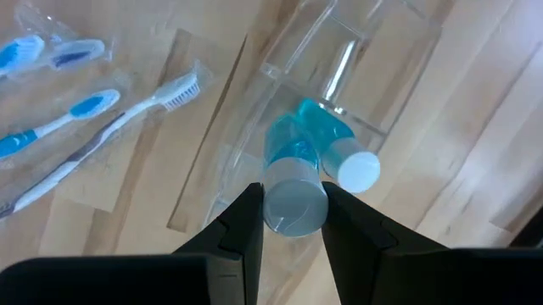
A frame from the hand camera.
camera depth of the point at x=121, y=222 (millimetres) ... 231
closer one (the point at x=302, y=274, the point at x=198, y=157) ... point at x=198, y=157
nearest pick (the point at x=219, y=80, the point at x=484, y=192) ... point at x=219, y=80
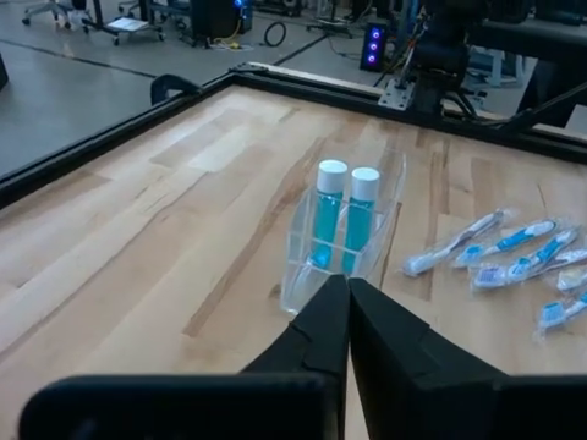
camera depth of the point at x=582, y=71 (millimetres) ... 829
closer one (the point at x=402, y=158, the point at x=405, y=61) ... point at x=402, y=158
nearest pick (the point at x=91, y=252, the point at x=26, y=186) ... point at x=91, y=252
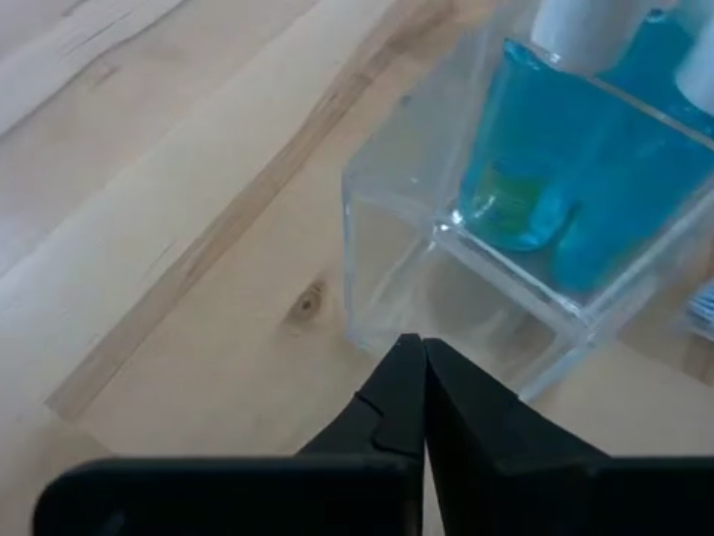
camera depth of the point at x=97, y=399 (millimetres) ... 135
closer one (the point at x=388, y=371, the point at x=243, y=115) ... point at x=388, y=371
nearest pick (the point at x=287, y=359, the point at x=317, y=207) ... point at x=287, y=359
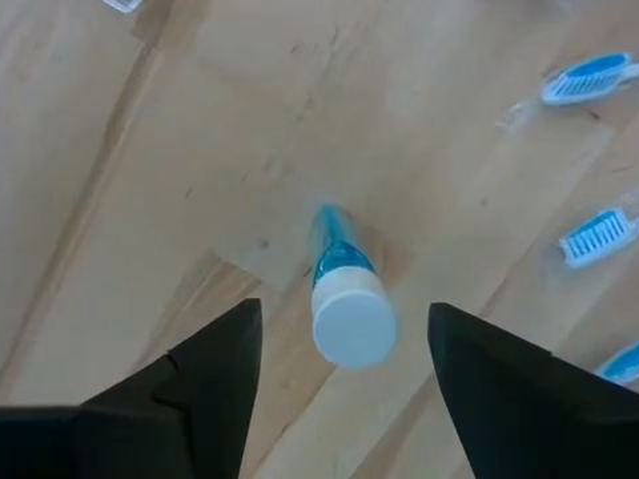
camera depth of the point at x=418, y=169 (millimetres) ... 174
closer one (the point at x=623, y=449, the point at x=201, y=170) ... point at x=623, y=449
